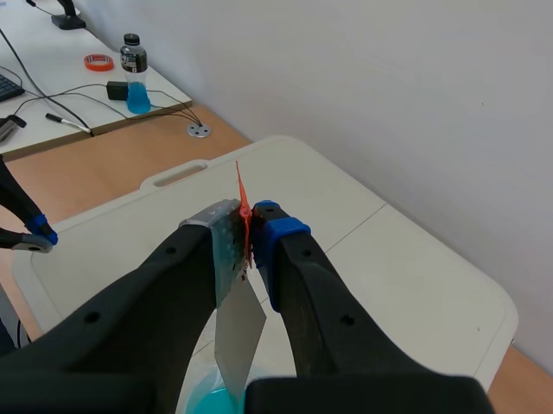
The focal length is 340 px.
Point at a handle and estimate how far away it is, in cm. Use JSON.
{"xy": [188, 168], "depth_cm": 60.6}
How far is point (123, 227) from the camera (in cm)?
48.6
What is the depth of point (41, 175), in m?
0.805
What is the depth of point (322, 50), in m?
0.737
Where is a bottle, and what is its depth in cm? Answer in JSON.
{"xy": [133, 53], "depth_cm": 90.5}
